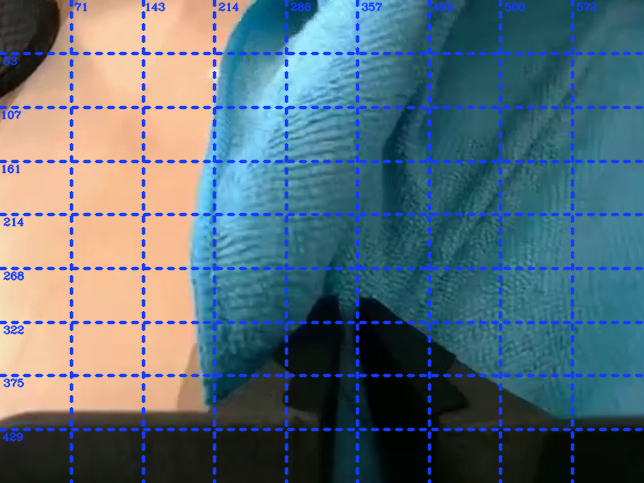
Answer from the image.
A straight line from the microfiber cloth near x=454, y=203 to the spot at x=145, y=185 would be 8.6cm long.
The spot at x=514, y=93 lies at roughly 13.6cm from the camera.
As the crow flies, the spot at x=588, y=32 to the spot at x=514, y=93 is 3.5cm.
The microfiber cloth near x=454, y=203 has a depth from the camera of 12.0cm.
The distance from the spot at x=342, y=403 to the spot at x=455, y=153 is 7.7cm.
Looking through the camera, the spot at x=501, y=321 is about 10.9cm away.
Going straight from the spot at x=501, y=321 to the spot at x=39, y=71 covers 16.3cm.
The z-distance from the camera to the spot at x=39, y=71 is 14.2cm.
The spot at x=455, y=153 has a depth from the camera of 12.7cm.
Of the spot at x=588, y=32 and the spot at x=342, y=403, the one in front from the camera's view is the spot at x=342, y=403.
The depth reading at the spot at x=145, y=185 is 12.2cm.
